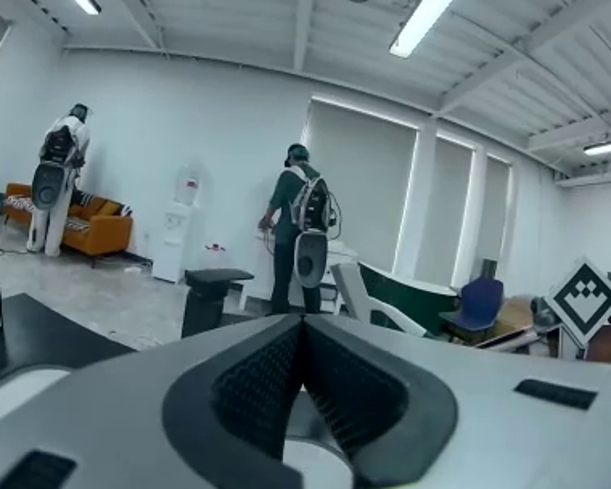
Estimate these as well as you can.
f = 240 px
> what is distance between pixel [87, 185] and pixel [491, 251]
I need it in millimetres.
approx 6118 mm
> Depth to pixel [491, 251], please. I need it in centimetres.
Roughly 342 cm.
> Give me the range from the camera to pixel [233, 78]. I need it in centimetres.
Around 261 cm.
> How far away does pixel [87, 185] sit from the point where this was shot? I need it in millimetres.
Looks like 2605 mm.
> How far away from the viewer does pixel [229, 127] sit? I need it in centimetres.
Close to 271 cm.
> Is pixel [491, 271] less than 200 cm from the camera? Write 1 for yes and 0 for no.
0
